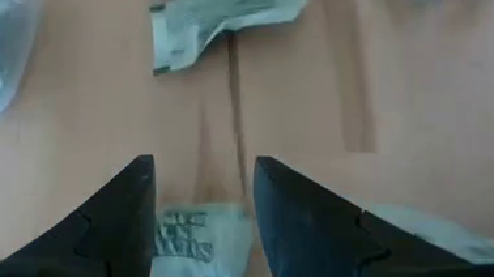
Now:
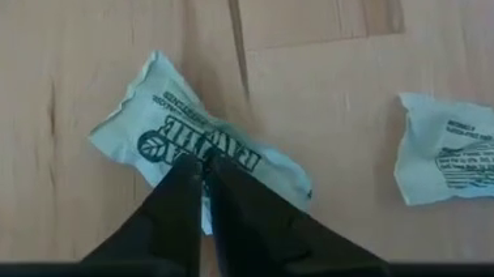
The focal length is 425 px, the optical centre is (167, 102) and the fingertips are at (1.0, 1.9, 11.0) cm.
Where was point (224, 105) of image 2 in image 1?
[227, 205]
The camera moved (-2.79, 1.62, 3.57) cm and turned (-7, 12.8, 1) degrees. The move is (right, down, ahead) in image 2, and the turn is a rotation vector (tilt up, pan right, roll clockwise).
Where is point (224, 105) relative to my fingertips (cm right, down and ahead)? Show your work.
Match in image 1: (227, 205)
Lens distortion: small
With the camera's turn undone = (227, 205) rotated by (7, -12.8, -1) degrees = (132, 150)
Parallax in x = 132 - 224 = -92 px
Pixels from centre = 132 - 167 = -35 px
Depth = (focal length * move right - pixels from centre * move ahead) / parallax = (425 * (-2.79) - (-35) * 3.57) / (-92) = (-1185.75 - (-124.95)) / (-92) = -1060.8 / (-92) = 11.5 cm
Right of the camera = (x - centre x) * depth / focal length = (224 - 167) * 11.5 / 425 = 1.5 cm
Down from the camera = (y - centre y) * depth / focal length = (105 - 102) * 11.5 / 425 = 0.1 cm
Offset = (right, down, depth) - fingertips = (1.5, 0.1, 11.5) - (1.0, 1.9, 11.0) = (0.5, -1.8, 0.5) cm
Would closing now pinch that exact spot? maybe
